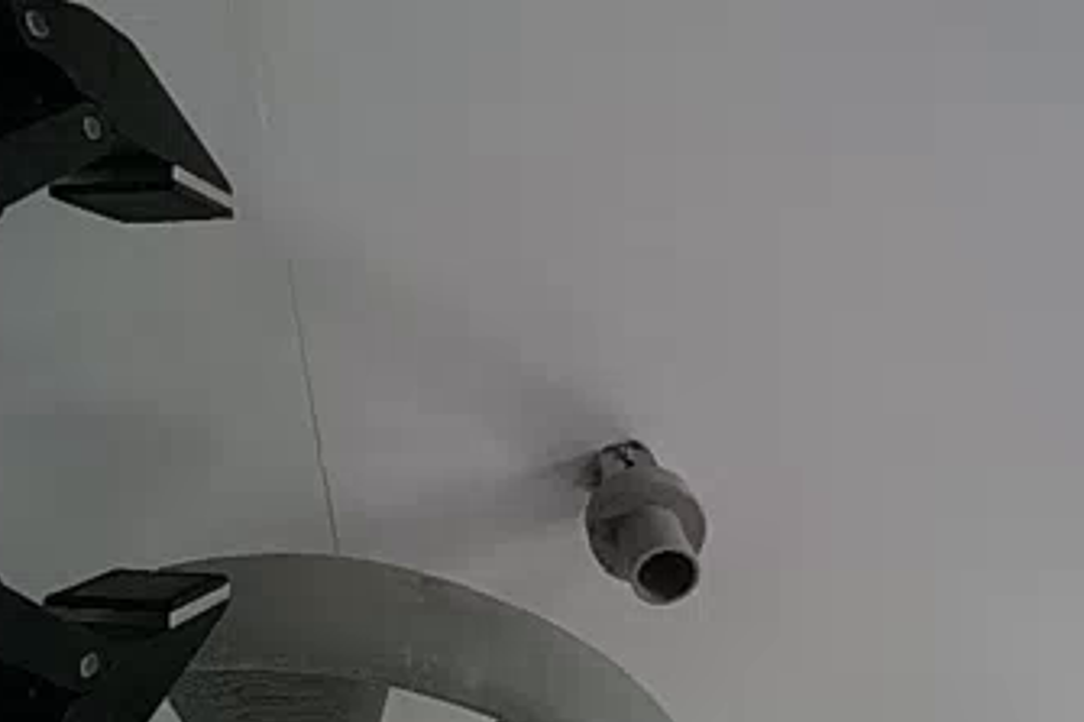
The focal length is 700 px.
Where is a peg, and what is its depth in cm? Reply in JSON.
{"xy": [642, 513], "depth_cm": 37.7}
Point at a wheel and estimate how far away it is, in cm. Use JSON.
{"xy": [496, 645], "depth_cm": 19.3}
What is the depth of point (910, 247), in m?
0.430
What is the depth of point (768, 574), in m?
0.511
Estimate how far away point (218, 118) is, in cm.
37.1
